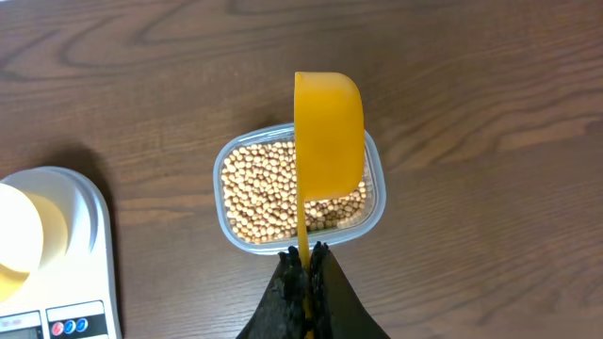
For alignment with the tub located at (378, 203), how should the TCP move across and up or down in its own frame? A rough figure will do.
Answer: right: 3 in / down: 3 in
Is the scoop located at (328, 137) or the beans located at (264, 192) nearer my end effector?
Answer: the scoop
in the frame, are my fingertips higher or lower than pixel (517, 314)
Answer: higher
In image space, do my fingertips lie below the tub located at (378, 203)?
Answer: yes
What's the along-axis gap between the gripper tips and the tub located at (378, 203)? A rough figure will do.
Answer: approx. 7 in
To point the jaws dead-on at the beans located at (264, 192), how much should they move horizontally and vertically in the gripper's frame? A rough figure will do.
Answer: left: 1 in / down: 3 in
